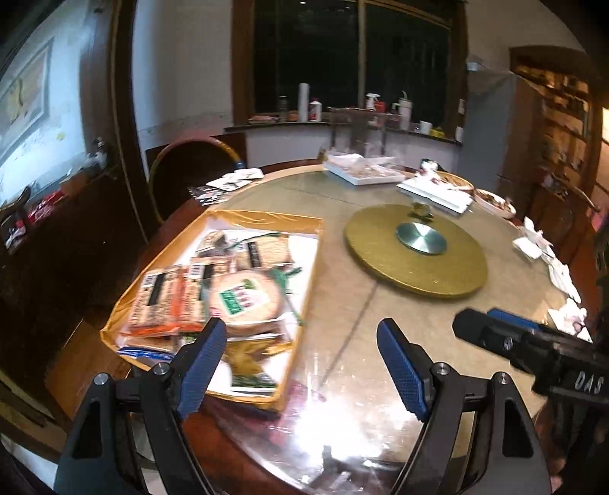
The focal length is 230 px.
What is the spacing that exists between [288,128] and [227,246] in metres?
1.439

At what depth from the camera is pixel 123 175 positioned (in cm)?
108.0

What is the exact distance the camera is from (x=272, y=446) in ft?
0.595

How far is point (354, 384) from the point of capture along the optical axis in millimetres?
243

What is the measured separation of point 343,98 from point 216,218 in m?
1.540

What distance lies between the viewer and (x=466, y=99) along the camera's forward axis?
1.272 metres

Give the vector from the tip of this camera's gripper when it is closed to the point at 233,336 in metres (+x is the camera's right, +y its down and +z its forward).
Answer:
(-0.065, 0.040, 0.077)

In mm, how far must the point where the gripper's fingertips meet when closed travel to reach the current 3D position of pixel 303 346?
176

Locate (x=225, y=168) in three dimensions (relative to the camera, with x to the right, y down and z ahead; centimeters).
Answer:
(-54.8, -63.7, 153.4)

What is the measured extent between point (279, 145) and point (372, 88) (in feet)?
2.797

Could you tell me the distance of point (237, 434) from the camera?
189 millimetres

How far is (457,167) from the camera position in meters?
1.622

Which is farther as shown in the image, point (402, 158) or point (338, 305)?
point (402, 158)

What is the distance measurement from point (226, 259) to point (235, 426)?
206 millimetres

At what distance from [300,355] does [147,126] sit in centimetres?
187.0

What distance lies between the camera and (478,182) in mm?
1375

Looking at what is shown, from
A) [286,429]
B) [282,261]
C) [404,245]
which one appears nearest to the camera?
[286,429]

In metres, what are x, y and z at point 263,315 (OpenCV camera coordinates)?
(-0.037, 0.055, 0.216)

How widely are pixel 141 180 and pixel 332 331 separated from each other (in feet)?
5.544

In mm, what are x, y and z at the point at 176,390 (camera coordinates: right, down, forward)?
(-45, 47, 65)

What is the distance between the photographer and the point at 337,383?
245 mm

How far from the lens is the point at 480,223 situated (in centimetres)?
57.7

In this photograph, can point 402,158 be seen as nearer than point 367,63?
Yes

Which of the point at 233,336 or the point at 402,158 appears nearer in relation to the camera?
the point at 233,336

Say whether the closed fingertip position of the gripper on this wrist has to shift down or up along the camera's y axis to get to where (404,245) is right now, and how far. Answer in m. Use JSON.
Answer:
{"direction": "up", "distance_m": 0.058}

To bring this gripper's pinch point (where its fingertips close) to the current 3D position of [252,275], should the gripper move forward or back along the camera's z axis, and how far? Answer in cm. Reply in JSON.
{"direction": "forward", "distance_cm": 12.2}

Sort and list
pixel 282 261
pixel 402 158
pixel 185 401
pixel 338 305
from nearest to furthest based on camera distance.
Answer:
pixel 185 401 → pixel 282 261 → pixel 338 305 → pixel 402 158
